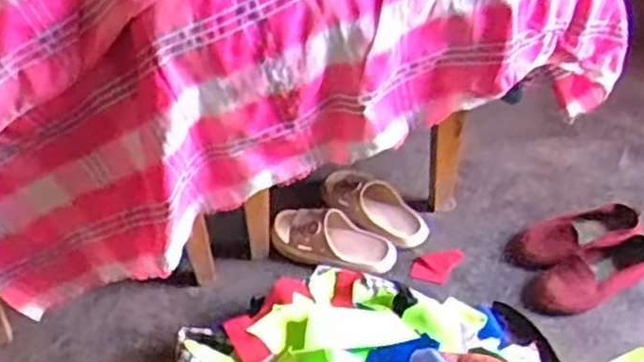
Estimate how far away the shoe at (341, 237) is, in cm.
130.4
